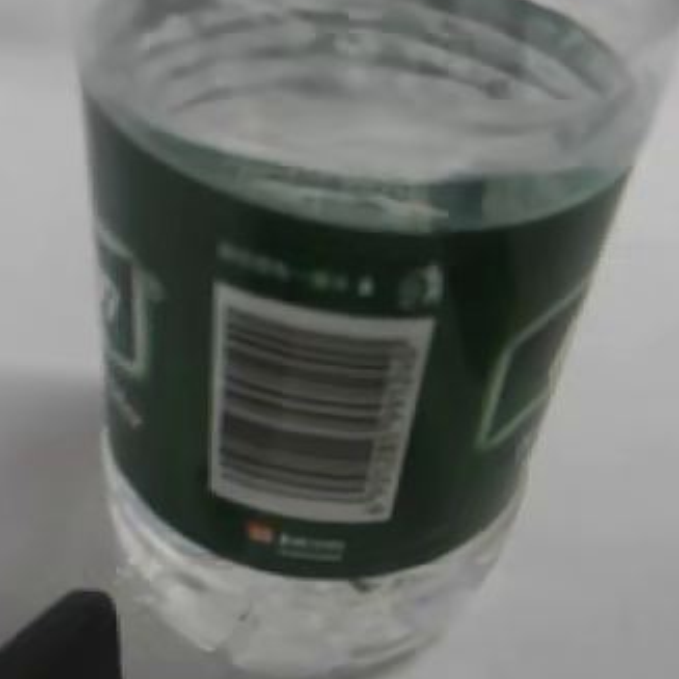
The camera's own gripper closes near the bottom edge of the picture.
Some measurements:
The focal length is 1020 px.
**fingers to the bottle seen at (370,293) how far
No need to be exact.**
~5 cm

